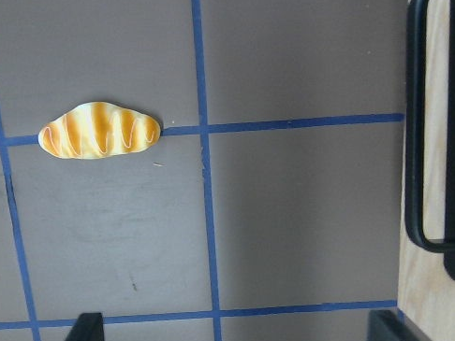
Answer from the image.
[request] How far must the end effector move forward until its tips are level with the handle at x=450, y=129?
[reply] 15.3cm
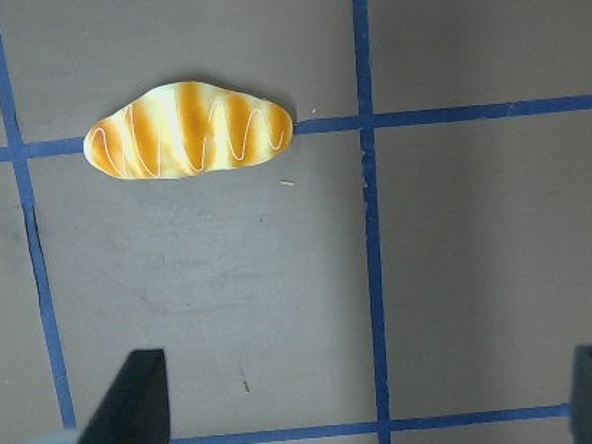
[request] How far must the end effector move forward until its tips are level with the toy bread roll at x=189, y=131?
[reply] 27.7cm
